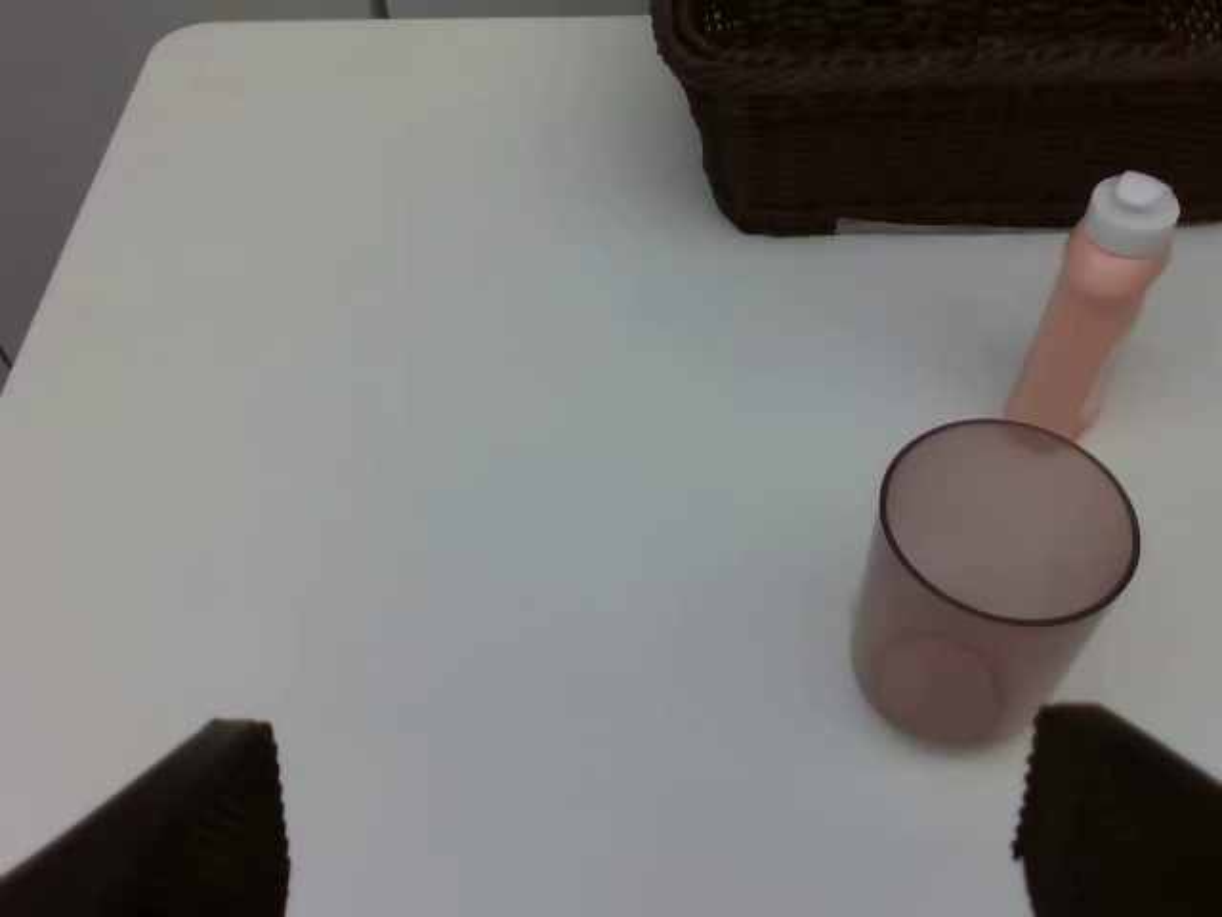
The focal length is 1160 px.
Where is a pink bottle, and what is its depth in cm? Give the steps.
Location: (1093, 316)
Opposite edges: (1054, 285), (1134, 322)
Apparent span = sqrt((1134 - 1054)^2 + (322 - 285)^2) = 88 px
Actual span ≈ 3.0 cm
Depth = focal length * actual span / apparent span = 1160 * 3.0 / 88 = 39.5 cm
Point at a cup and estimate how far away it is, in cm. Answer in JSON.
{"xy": [1005, 572], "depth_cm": 38.4}
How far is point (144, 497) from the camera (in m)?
0.461
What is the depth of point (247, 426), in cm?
48.4
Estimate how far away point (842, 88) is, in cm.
46.2
